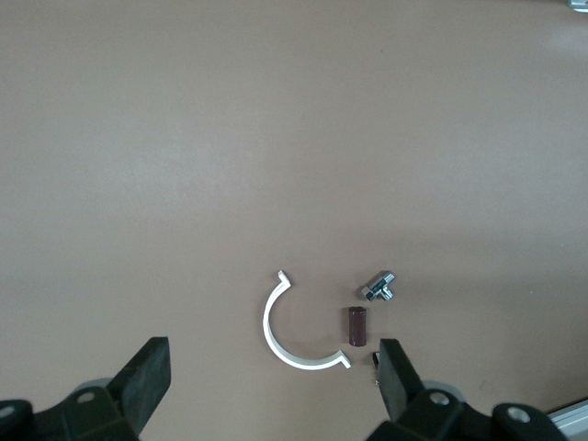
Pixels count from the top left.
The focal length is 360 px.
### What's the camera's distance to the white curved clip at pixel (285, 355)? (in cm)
About 60.8 centimetres.

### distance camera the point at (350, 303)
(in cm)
About 61.7 centimetres.

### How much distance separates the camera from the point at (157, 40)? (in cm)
About 58.3 centimetres.

